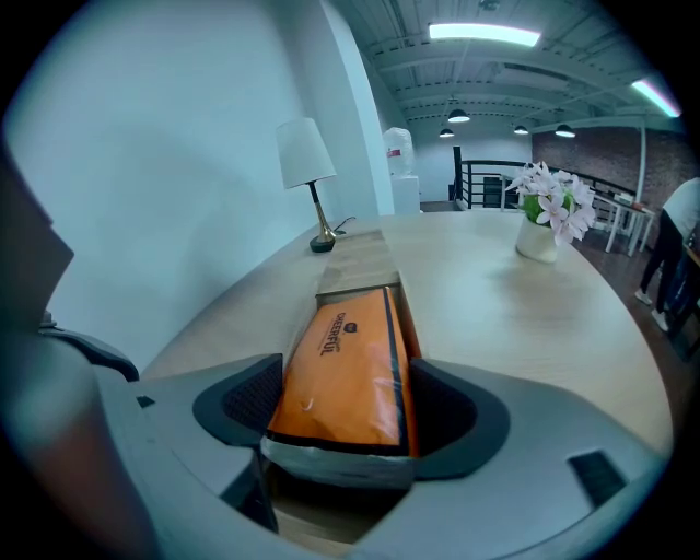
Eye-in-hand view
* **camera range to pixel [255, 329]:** 11.3 inches
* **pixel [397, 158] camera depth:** 51.4 inches
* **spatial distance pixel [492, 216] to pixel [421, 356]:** 26.0 inches
